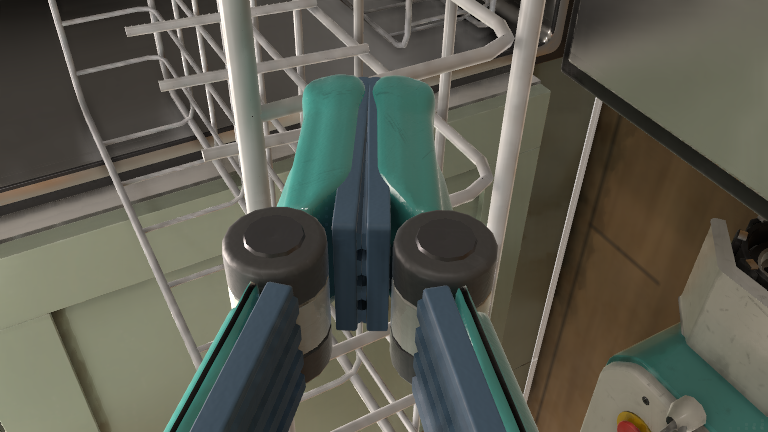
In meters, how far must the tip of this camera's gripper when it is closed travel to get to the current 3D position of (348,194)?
0.026

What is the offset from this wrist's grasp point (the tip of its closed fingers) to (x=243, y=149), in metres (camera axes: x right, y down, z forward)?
(-0.028, -0.005, 0.021)

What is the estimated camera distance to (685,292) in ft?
2.334

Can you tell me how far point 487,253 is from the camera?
10.0 centimetres

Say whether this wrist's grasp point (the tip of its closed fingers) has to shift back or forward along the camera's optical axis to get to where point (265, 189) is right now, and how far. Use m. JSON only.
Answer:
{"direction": "forward", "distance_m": 0.030}

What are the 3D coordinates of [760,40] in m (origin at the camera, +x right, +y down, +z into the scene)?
(0.270, -0.126, 0.516)

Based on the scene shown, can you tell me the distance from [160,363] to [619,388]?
0.442 m

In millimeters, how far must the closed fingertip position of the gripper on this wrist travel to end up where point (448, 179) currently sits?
623

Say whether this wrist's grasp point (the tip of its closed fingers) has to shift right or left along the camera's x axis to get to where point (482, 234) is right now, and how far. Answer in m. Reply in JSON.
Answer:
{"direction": "right", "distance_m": 0.017}

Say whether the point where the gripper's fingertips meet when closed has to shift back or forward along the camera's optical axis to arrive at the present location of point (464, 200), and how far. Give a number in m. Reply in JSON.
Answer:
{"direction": "forward", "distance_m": 0.070}

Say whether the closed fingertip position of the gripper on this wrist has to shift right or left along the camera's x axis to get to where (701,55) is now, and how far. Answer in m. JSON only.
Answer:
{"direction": "right", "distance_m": 0.252}

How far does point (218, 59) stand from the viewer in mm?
711

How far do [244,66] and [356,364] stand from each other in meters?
0.288

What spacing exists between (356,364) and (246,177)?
264 mm

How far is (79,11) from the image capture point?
2.577 feet

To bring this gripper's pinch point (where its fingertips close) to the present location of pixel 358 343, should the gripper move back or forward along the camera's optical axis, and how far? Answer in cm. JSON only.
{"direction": "forward", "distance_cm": 8.5}

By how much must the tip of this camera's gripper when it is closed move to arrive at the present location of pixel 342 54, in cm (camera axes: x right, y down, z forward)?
(-1.2, -5.0, 12.5)

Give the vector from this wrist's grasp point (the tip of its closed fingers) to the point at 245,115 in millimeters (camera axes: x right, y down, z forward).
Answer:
(-26, -12, 15)

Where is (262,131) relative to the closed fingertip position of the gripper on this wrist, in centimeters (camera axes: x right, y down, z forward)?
(-2.3, -0.9, 2.1)

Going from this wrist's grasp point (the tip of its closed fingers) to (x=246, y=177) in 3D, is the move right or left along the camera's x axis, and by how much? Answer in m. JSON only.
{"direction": "left", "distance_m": 0.028}
